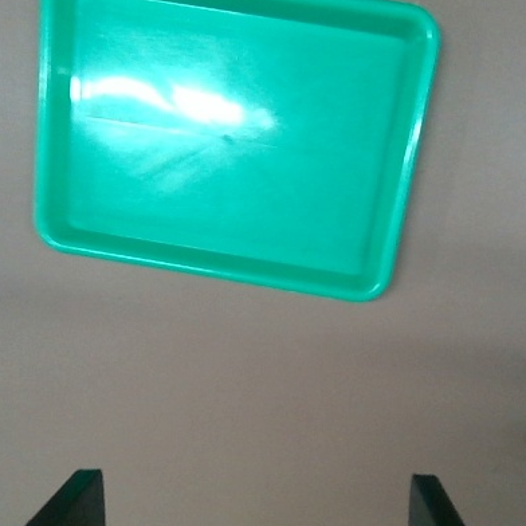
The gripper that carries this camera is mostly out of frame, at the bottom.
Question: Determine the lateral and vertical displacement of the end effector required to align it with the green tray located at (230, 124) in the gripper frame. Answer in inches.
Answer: 1.8 in left, 7.9 in up

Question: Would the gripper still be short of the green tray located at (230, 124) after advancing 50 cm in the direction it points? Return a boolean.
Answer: False

